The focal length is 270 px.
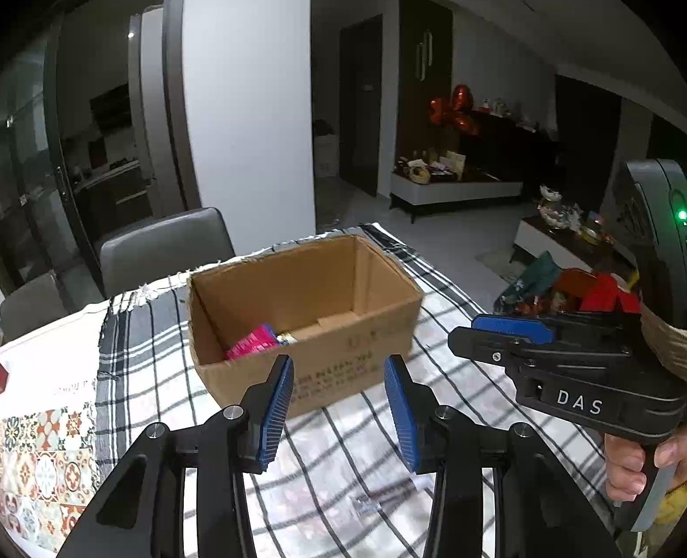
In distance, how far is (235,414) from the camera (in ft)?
0.248

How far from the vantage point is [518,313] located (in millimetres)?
551

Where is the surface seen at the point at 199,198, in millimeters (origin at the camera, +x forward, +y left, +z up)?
(1159, 704, 404)

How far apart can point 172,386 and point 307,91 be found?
1324mm

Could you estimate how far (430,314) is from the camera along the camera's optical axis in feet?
1.507

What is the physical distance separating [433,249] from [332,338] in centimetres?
196.7

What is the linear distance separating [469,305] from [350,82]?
3.179m

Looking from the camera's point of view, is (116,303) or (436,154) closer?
(116,303)

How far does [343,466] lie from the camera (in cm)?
25.9

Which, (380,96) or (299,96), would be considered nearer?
(299,96)

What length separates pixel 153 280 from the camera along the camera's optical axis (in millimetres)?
552

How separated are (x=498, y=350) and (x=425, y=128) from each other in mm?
2717

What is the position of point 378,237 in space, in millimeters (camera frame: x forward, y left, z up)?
(676, -88, 105)

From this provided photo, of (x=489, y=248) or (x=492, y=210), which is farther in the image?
(x=492, y=210)

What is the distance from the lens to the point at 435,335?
422 millimetres

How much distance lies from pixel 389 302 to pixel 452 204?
2.822 metres

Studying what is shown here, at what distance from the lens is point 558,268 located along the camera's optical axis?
0.491 m

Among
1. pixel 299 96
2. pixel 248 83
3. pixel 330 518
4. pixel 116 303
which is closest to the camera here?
pixel 330 518

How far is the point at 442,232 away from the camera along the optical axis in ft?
7.528

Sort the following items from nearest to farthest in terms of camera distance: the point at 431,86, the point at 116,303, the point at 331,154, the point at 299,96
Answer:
the point at 116,303, the point at 299,96, the point at 431,86, the point at 331,154

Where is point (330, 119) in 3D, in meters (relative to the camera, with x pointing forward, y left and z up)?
(3.108, 0.158, 2.095)

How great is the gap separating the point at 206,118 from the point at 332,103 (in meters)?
2.590

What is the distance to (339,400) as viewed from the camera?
1.086 feet
